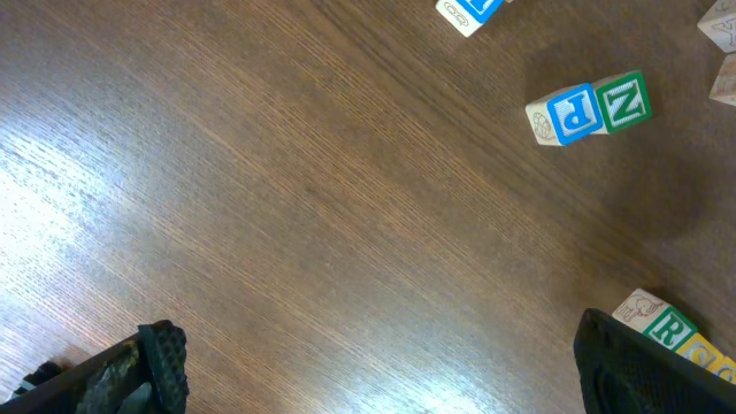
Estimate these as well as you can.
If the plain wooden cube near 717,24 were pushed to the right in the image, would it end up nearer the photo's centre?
No.

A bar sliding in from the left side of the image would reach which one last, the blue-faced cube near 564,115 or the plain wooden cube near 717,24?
The plain wooden cube.

